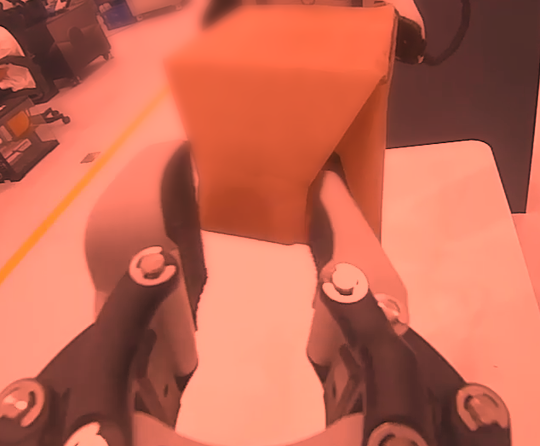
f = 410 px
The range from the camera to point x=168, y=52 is 13 ft.
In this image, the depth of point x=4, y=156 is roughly 9 ft.
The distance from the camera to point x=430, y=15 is 3 ft.
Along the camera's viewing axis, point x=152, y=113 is 10 ft out.
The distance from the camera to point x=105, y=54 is 15 ft.
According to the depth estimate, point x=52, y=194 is 8 ft from the camera.
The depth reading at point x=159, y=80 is 11 ft.
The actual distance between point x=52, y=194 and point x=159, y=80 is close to 5 ft.
